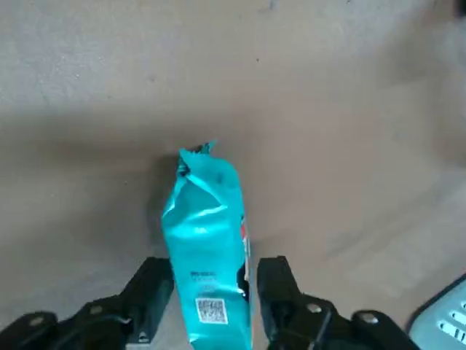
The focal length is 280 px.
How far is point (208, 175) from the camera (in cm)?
12.7
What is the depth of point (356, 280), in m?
0.25
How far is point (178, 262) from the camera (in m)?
0.14
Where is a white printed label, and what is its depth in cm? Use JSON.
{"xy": [211, 309], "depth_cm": 14.1}
